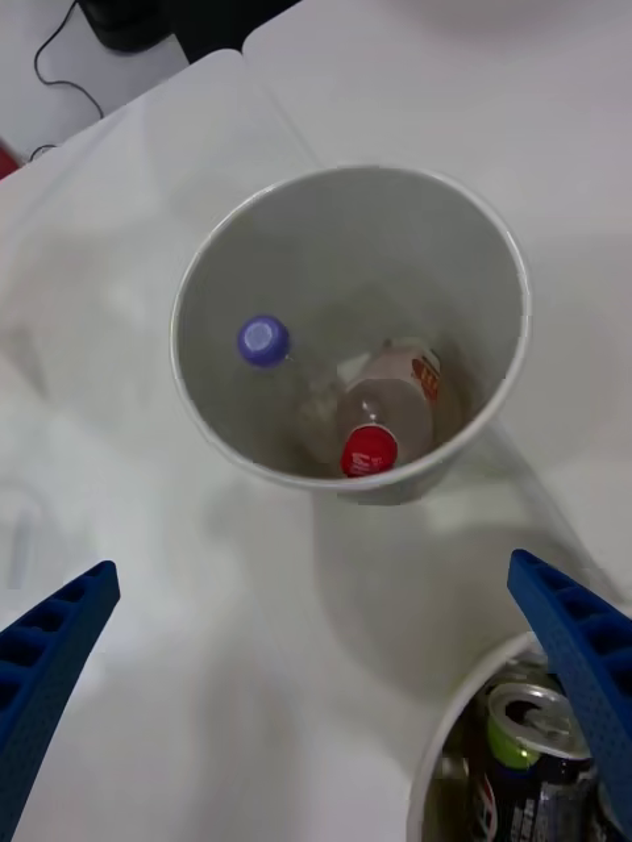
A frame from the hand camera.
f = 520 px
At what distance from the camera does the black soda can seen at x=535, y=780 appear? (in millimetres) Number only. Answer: 233
